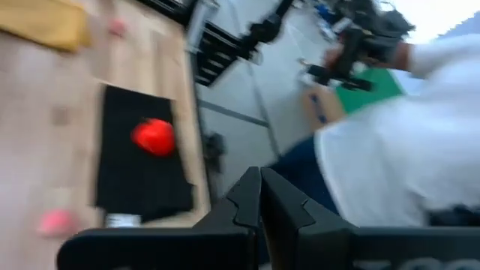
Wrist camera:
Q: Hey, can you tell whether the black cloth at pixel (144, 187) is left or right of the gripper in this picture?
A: left
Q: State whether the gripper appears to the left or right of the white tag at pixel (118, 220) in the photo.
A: right
